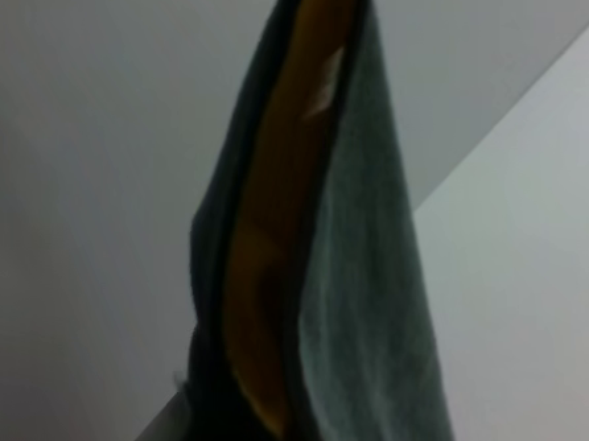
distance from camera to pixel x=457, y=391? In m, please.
0.543 m
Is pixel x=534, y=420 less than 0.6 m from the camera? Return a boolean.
true
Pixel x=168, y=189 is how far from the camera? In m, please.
0.608 m
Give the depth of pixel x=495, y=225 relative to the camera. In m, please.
0.599 m
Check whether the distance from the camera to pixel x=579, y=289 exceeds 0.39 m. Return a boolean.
true
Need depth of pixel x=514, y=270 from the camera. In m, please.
0.569 m
